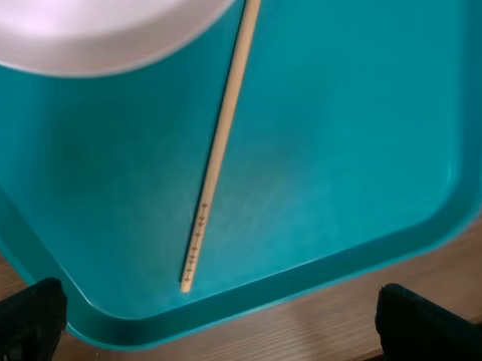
Q: Should someone behind the camera, looking the same way, grab the teal tray at <66, 156> with their right or left hand to avoid reaching across their body?
A: Left.
Q: Using clock directions with 12 straight ahead, is the teal tray at <66, 156> nearer 3 o'clock or 9 o'clock for someone in front of the camera facing it?
A: 3 o'clock.
